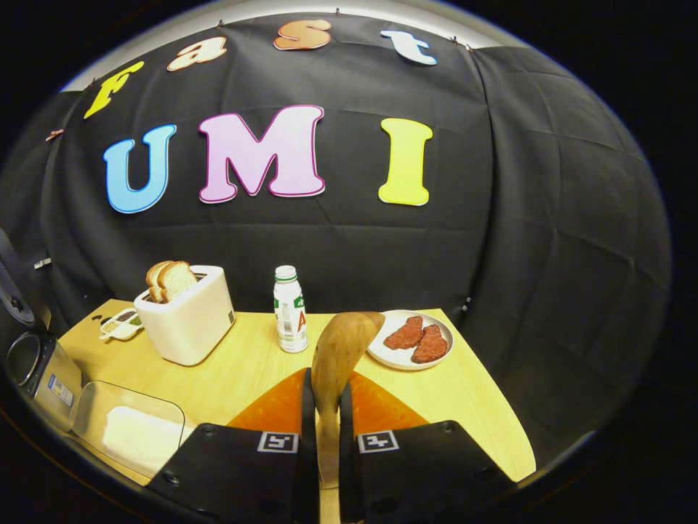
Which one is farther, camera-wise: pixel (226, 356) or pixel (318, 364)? Pixel (226, 356)
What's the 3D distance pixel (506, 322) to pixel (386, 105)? 95.2 cm
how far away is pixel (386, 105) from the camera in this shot 56.7 cm
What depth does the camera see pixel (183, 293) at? 36.0 cm
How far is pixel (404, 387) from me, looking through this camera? 36.4 cm
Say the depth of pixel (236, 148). 52.8 cm
